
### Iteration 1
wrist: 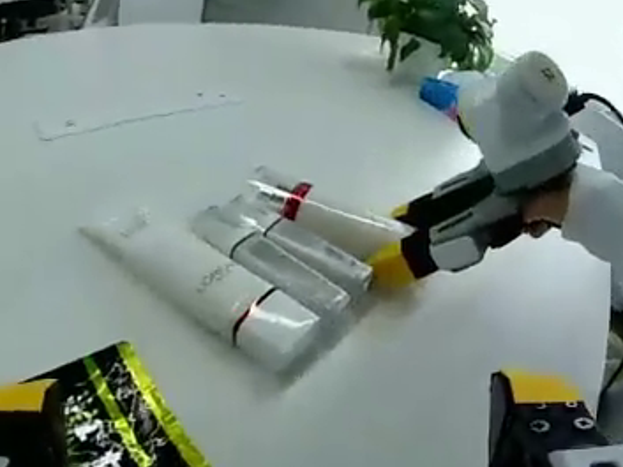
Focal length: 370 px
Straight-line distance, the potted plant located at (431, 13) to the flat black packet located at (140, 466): thirty-eight inches.

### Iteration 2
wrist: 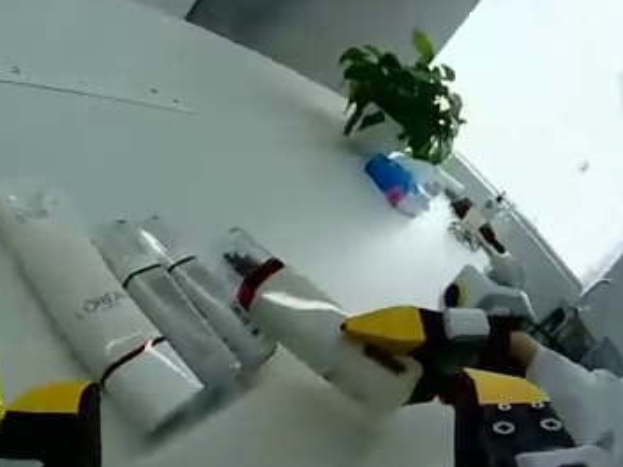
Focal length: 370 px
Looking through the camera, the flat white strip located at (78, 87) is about thirteen inches away.
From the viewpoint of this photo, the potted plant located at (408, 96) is thirty-four inches away.
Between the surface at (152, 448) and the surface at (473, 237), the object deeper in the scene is the surface at (473, 237).
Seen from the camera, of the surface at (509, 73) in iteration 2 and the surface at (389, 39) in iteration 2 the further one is the surface at (389, 39) in iteration 2.
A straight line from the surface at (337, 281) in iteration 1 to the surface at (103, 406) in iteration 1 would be seven inches long.

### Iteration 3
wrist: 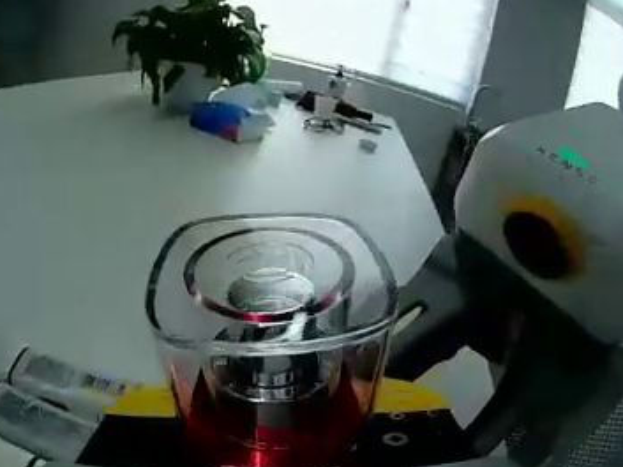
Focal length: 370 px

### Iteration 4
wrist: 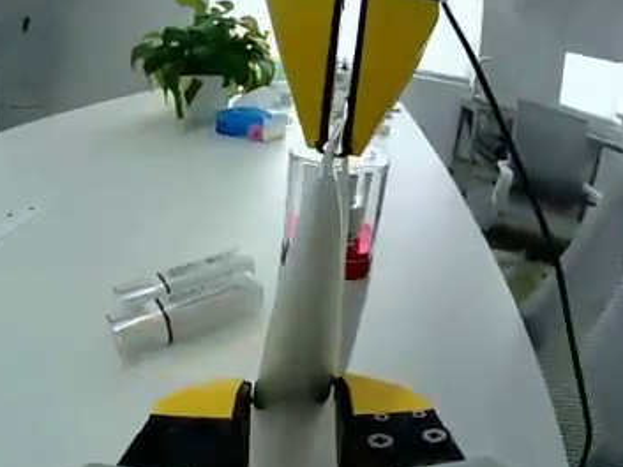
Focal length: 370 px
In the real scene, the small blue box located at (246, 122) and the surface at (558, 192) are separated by seventy inches, point to point.
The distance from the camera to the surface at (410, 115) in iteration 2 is thirty-five inches.
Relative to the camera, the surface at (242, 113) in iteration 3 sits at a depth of twenty-eight inches.
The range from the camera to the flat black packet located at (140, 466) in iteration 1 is six inches.
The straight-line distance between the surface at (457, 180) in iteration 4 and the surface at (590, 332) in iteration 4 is eighty-one inches.
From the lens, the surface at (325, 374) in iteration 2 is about nine inches away.
